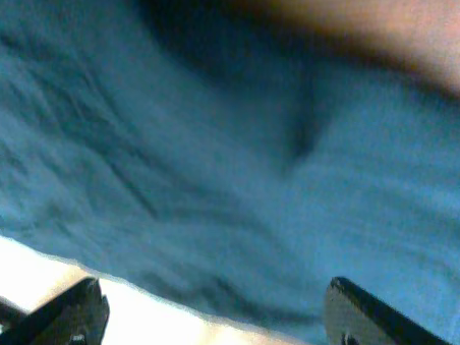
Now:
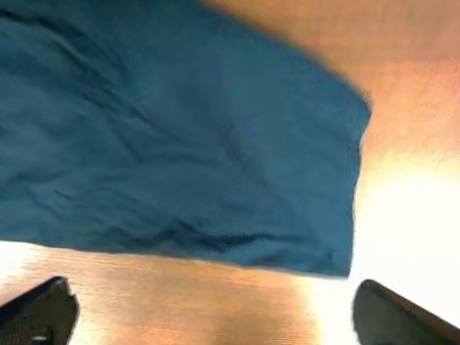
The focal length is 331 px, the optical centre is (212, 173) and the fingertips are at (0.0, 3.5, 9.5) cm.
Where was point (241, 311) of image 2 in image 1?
out of view
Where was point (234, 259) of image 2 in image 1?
[281, 334]
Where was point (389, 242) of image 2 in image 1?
out of view
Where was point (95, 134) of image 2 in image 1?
[103, 179]
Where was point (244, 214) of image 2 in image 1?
[292, 288]
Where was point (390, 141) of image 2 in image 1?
out of view
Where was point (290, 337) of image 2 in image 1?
out of view
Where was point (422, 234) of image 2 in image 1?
out of view
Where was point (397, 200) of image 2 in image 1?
out of view
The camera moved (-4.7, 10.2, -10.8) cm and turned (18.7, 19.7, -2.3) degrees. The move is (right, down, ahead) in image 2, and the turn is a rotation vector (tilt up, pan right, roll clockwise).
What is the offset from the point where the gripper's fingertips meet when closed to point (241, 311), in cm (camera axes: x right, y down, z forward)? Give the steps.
Match in image 1: out of view, so can't triangulate
Depth ≈ 29.5 cm
Right of the camera = (x - centre x) * depth / focal length = (241 - 212) * 29.5 / 331 = 2.6 cm
Down from the camera = (y - centre y) * depth / focal length = (311 - 173) * 29.5 / 331 = 12.3 cm
Offset = (right, down, depth) - fingertips = (2.6, 12.3, 29.5) - (0.0, 3.5, 9.5) = (2.6, 8.8, 20.0) cm
Would closing now pinch that exact spot? no
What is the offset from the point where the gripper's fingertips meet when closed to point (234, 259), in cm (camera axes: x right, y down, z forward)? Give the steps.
Match in image 1: (281, 334)
Lens distortion: small
Without the rotation = (281, 334) rotated by (-18.7, -19.7, 2.3) degrees = (157, 498)
Shift in y = 498 - 259 = 239 px
Pixels from centre = 498 - 173 = 325 px
Depth = (focal length * move down - pixels from centre * move ahead) / shift = (331 * 10.2 - 325 * (-10.8)) / 239 = (3376.2 - (-3510)) / 239 = 6886.2 / 239 = 28.8 cm
Right of the camera = (x - centre x) * depth / focal length = (234 - 212) * 28.8 / 331 = 1.9 cm
Down from the camera = (y - centre y) * depth / focal length = (259 - 173) * 28.8 / 331 = 7.5 cm
Offset = (right, down, depth) - fingertips = (1.9, 7.5, 28.8) - (0.0, 3.5, 9.5) = (1.9, 4.0, 19.3) cm
Would closing now pinch that exact spot? no
